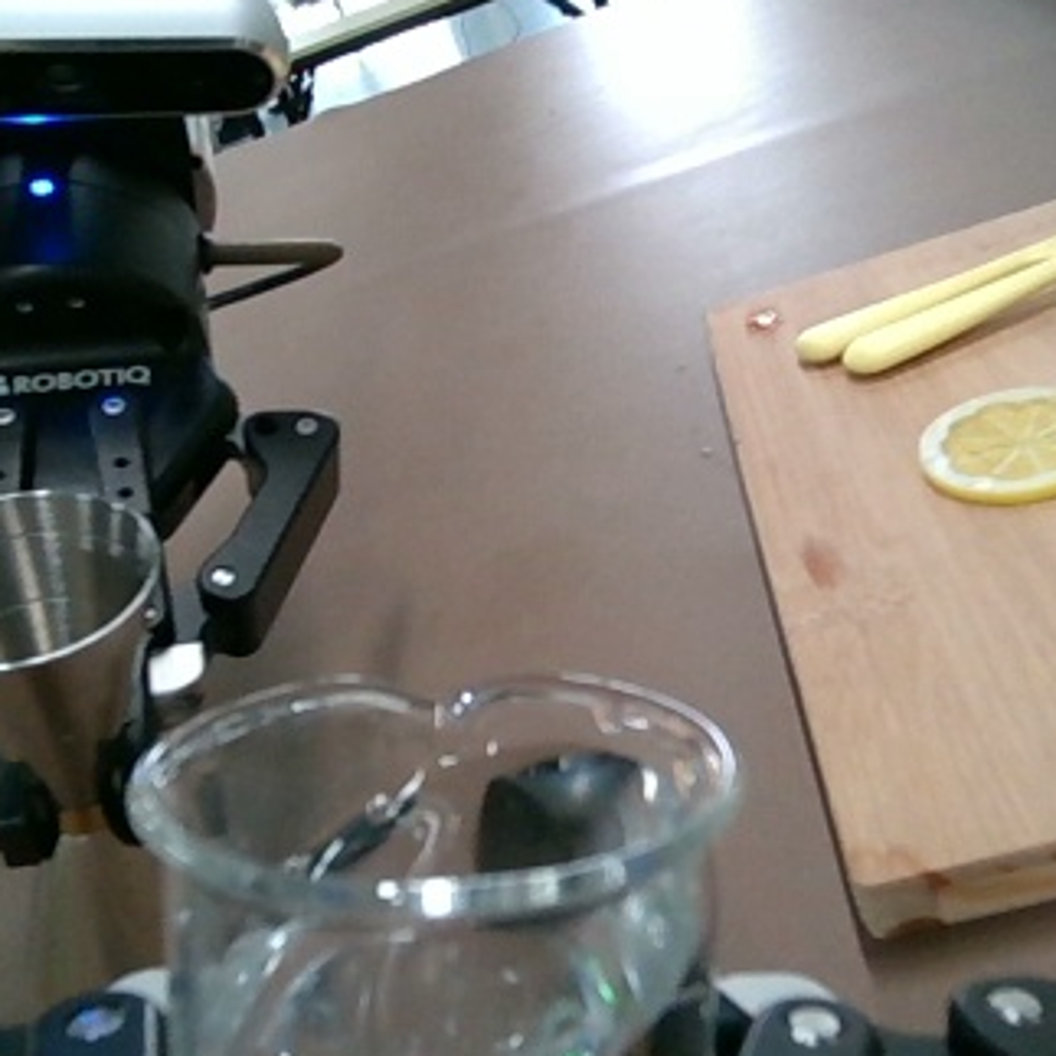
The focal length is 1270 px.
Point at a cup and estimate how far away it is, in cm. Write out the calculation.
Location: (442, 907)
Edge pixels: (171, 954), (707, 954)
Apparent span = 707 - 171 = 536 px
Physical span: about 4.9 cm
Depth = focal length * physical span / apparent span = 1270 * 4.9 / 536 = 11.6 cm
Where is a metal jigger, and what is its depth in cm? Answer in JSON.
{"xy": [21, 603], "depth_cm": 25.0}
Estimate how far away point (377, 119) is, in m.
1.410
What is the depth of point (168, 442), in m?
0.304
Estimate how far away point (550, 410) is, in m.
0.556
